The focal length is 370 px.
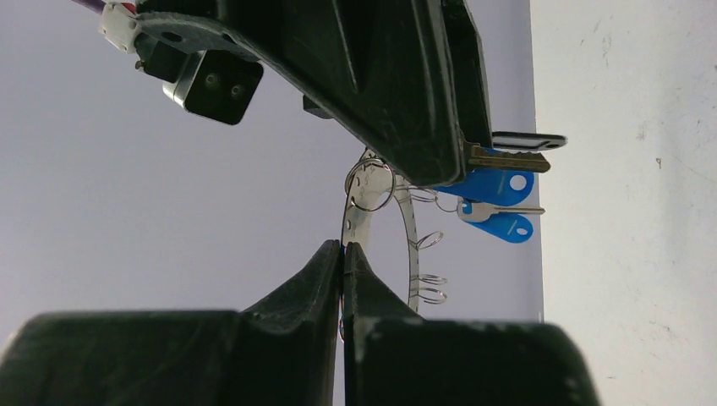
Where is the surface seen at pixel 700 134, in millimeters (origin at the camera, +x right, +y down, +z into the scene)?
(285, -60, 300)

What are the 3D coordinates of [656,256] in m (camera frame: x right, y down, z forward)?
(0.297, 0.049, 0.357)

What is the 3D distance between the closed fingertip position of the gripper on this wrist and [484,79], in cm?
10.1

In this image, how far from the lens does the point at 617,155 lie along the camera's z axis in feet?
1.342

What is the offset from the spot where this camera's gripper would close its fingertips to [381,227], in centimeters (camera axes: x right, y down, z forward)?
(5.3, 2.1, 54.1)

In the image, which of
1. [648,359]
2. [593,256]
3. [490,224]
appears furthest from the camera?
[593,256]

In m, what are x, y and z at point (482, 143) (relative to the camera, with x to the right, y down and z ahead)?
(0.055, -0.028, 0.158)

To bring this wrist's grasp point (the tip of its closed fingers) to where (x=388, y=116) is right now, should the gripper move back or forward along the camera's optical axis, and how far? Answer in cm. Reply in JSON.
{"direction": "back", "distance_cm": 5.0}

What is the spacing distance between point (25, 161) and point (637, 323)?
101.6cm

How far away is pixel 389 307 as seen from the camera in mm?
82

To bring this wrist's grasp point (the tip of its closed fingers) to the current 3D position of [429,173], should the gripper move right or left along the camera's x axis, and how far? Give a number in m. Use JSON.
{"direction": "right", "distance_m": 0.024}

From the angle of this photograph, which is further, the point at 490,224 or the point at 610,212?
the point at 610,212

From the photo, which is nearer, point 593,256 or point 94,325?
point 94,325

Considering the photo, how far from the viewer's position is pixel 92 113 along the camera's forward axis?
0.690 meters

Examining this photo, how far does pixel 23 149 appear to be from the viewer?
2.292 feet

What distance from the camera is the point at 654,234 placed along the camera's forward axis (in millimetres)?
359

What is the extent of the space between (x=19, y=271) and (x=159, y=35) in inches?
33.25

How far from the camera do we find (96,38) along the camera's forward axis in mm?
683

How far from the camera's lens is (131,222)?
2.285ft

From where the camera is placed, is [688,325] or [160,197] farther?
[160,197]

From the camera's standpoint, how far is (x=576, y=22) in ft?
1.563

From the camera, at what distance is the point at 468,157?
0.156 m

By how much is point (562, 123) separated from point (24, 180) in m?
0.964

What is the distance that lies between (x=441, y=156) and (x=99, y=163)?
2.604ft

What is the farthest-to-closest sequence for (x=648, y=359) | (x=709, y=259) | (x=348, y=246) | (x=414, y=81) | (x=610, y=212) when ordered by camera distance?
(x=610, y=212), (x=648, y=359), (x=709, y=259), (x=348, y=246), (x=414, y=81)

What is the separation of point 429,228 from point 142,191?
21.61 inches

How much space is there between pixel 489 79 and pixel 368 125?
65.1 cm
